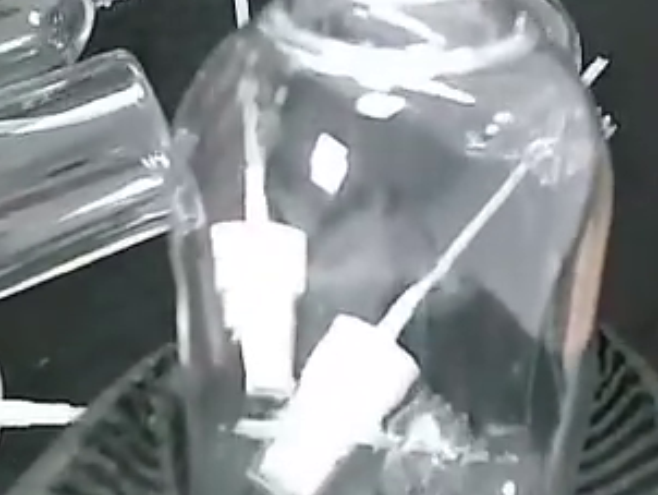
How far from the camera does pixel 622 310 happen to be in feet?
0.803

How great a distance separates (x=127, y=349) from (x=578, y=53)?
13.8cm

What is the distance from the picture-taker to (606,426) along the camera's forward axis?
0.127 m

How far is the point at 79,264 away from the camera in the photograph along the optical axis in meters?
0.239

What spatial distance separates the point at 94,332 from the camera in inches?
9.30

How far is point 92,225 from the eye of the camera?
0.769 ft

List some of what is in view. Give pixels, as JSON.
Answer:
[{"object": "clear bottle", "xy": [386, 291]}]

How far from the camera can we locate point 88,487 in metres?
0.120

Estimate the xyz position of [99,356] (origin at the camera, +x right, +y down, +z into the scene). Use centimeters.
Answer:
(-5.2, 2.5, 23.5)

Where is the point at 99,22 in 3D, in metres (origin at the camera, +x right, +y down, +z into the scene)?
(-0.059, -0.058, 0.260)

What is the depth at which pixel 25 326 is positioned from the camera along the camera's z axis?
0.237 m

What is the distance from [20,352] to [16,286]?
0.049 feet

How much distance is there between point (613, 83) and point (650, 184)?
0.030 meters

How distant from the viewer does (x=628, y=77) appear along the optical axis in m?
0.261
